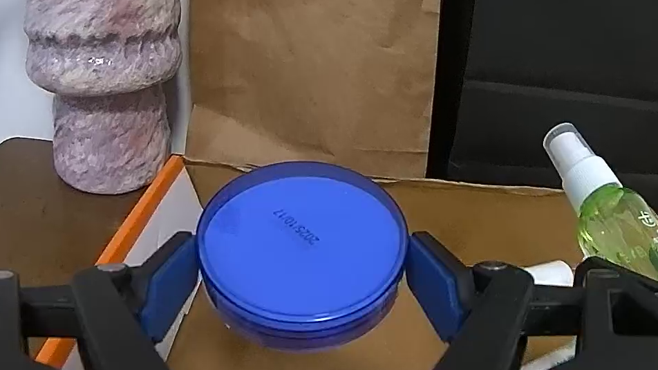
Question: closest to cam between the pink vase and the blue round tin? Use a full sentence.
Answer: In the depth comparison of the pink vase and the blue round tin, the closer one is the blue round tin.

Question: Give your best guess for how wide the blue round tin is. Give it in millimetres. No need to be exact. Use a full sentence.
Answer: The physical width of the blue round tin comes out to 59 mm.

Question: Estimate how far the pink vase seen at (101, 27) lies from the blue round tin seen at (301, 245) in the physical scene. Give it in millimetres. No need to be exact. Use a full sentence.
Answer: In the real scene, the blue round tin seen at (301, 245) and the pink vase seen at (101, 27) are separated by 267 mm, point to point.

